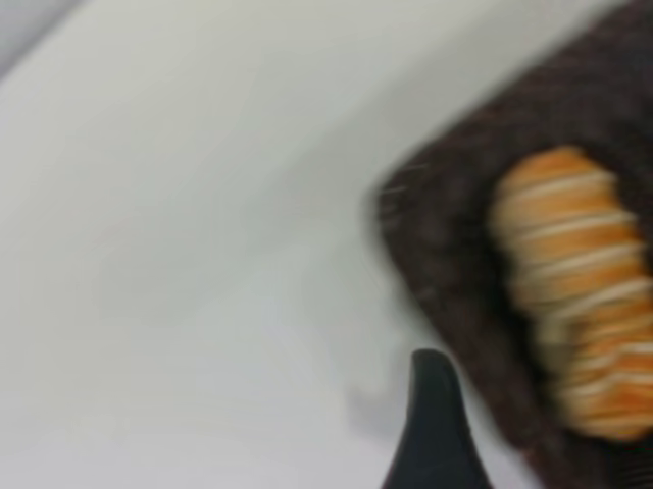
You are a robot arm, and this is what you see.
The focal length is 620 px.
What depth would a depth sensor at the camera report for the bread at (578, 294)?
The bread at (578, 294) sits about 307 mm away.

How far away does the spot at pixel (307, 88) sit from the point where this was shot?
411 mm, roughly.

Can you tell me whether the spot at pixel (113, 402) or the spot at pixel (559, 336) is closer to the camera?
The spot at pixel (559, 336) is nearer.

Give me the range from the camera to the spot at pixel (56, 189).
About 447 mm.

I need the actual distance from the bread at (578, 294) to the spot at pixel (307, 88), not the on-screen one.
215 mm or so.

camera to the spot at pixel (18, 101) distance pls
It's about 461 mm away.

